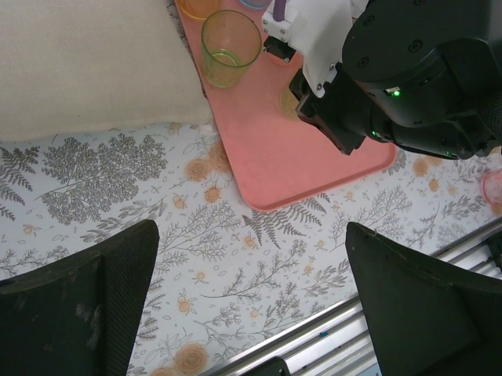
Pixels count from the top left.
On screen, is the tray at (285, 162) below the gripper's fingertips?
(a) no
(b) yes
(a) no
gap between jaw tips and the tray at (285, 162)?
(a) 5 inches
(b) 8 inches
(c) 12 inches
(c) 12 inches
